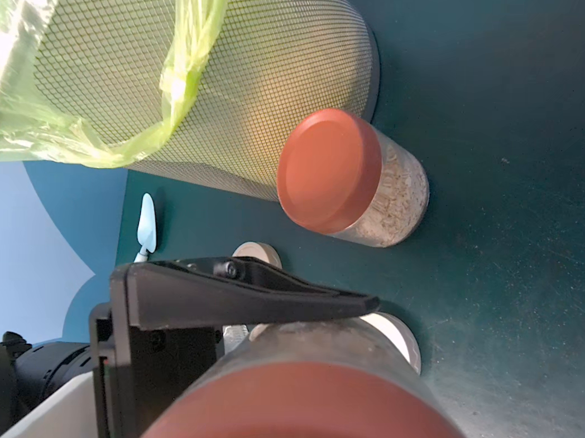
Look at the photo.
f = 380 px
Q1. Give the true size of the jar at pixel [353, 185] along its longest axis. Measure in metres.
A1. 0.123

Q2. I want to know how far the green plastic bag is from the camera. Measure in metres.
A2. 0.200

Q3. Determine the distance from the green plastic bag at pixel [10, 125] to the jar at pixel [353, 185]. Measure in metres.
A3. 0.196

